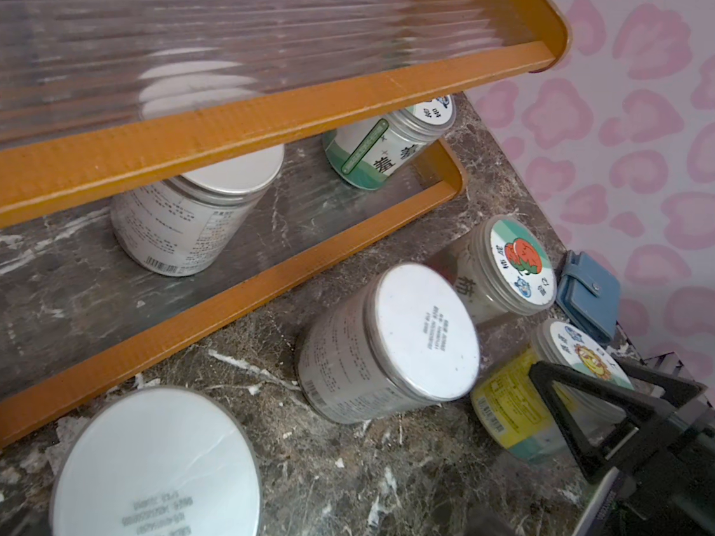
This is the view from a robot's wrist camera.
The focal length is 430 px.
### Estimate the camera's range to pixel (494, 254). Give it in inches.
~15.4 in.

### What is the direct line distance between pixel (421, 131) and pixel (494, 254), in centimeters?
~11.4 cm.

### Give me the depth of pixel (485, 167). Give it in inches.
~24.7 in.

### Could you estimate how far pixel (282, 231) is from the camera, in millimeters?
~372 mm.

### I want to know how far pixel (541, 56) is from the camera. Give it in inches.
~16.0 in.

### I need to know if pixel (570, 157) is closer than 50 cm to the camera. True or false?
False.

